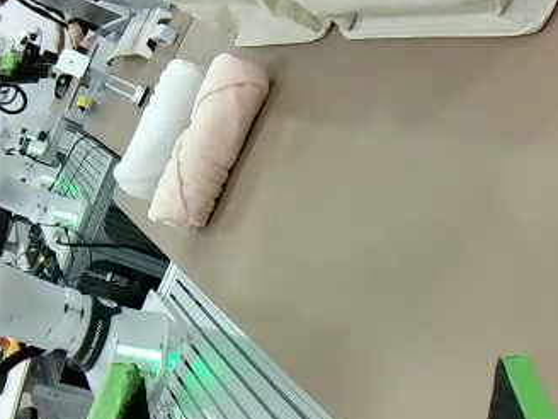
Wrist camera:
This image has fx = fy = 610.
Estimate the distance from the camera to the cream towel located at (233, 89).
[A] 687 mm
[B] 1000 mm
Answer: [A] 687 mm
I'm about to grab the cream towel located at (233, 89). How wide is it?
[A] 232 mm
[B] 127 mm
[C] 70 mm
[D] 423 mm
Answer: [C] 70 mm
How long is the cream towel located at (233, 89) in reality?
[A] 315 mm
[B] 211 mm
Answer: [B] 211 mm
